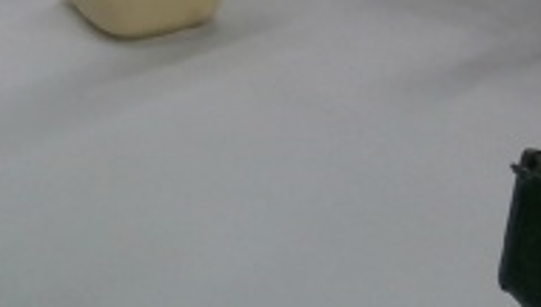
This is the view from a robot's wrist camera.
How far off is the surface at [402, 75] from whoever took this picture, in cm? No need to be exact. Depth: 36 centimetres.
Work out how far the surface at [243, 240] is from the camera's viewpoint. Give it in cm. No need to be exact. The depth is 23 centimetres.
is the camera less than 50 centimetres away from the surface at [83, 274]
(Y/N) Y
Is the surface at [323, 58] at less than 20 centimetres from the camera? (Y/N) N
Give me the depth of the surface at [286, 206]. Give it in cm. No need to be exact. About 25 centimetres.
Tell me the distance from the viewpoint to the surface at [209, 46]. Give it in cm. No need to be exact. It's about 35 centimetres away.
